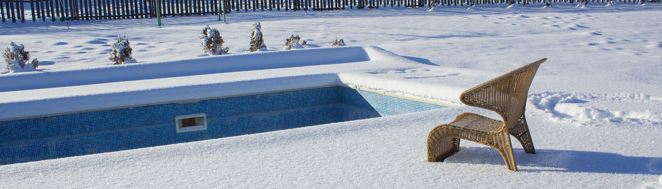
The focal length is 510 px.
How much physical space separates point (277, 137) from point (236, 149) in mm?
305

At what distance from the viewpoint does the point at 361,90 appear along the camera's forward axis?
5176 millimetres

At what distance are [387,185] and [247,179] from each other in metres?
0.68

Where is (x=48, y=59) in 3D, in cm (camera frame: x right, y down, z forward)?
(-415, -52, 752)

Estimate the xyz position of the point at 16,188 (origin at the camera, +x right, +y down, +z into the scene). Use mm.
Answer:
(-1518, 453, 2471)

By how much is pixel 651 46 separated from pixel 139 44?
8038 millimetres

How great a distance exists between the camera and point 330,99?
5449 mm

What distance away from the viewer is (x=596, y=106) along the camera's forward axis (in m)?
3.67

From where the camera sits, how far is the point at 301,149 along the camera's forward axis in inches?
117

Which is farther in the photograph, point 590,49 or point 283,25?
point 283,25

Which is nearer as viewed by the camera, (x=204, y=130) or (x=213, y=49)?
(x=204, y=130)

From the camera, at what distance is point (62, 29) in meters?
10.6

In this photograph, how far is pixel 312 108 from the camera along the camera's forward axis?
5391mm

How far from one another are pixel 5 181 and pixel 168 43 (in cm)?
648

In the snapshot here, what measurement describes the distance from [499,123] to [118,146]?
11.4ft

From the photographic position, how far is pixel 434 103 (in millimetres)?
4430

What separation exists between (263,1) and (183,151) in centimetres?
1154

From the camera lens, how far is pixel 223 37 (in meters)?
9.31

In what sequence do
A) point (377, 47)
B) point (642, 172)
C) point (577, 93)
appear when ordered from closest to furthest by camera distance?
1. point (642, 172)
2. point (577, 93)
3. point (377, 47)

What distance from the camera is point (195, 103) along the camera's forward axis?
4875 mm

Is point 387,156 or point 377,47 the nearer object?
point 387,156

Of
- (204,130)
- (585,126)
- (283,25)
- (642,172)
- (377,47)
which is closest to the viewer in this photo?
(642,172)

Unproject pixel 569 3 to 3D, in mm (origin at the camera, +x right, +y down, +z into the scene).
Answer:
(7553, -2882, 16266)
